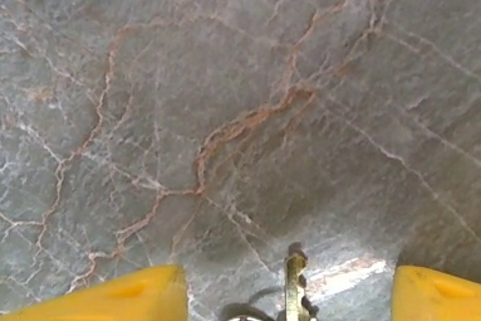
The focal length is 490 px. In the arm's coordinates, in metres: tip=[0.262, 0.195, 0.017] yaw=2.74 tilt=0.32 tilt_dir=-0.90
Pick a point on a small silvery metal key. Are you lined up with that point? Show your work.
Small silvery metal key: pixel (294, 315)
Going straight down, the gripper lands at: (296, 274)
Error right in the image ≈ 0.000 m
Error up in the image ≈ -0.010 m
Image right, in the arm's axes = (cos(yaw), sin(yaw)) = (cos(2.74), sin(2.74)) = (-0.920, 0.391)
Image up, in the arm's axes = (-sin(yaw), cos(yaw)) = (-0.391, -0.920)
Move = error right * image right + error up * image up = 0.000 * (-0.920, 0.391) + (-0.010) * (-0.391, -0.920) = (0.004, 0.009) m
Target = tip + move = (0.262, 0.195) + (0.004, 0.009) = (0.266, 0.204) m
Length of the move = sqrt(0.004^2 + 0.009^2) = 0.010 m
Lined up (within 0.02 m)? 0.010 < 0.02, so yes
